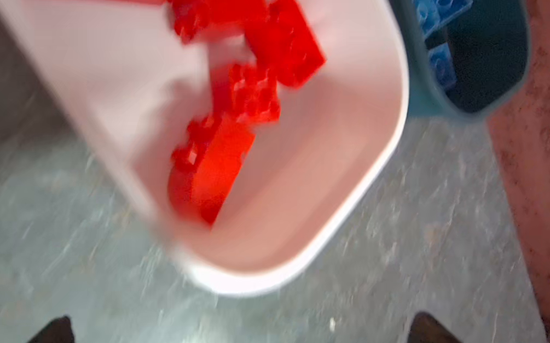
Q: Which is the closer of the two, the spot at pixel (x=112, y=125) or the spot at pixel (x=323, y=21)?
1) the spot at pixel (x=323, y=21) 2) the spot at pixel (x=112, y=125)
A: 2
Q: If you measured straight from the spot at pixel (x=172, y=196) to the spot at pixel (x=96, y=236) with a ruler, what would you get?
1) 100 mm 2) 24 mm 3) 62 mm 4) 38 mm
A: 4
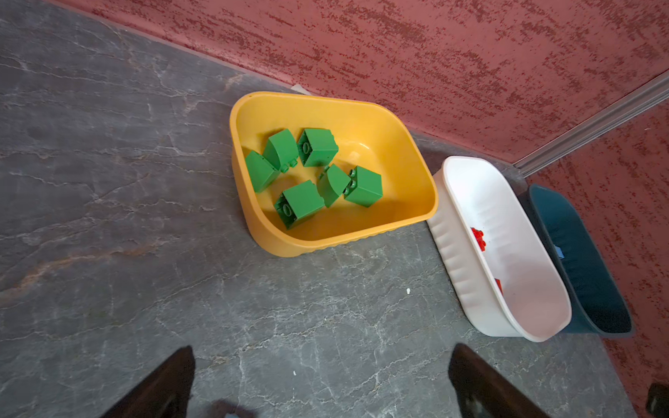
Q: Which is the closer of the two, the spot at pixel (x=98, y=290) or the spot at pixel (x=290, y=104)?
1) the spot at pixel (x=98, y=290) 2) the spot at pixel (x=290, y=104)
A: 1
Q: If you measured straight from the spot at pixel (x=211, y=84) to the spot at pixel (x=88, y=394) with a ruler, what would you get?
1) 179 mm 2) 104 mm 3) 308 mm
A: 3
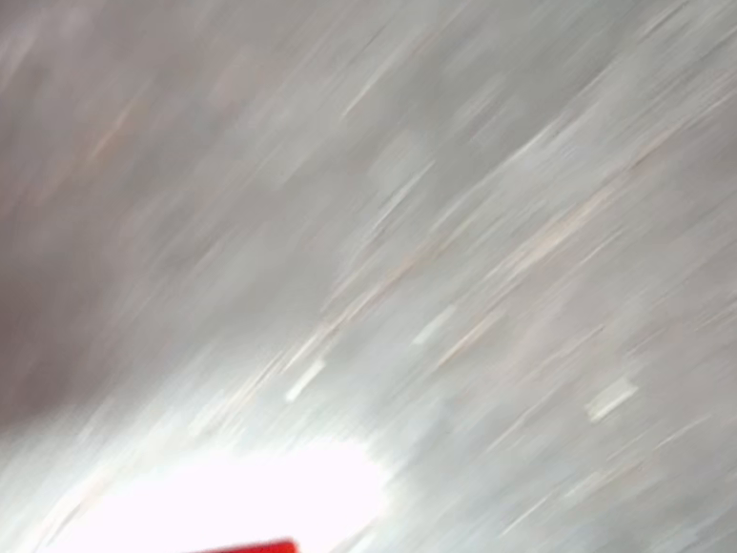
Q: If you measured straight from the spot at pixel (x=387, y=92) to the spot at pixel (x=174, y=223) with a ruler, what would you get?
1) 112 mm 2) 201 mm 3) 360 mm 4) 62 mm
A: 4
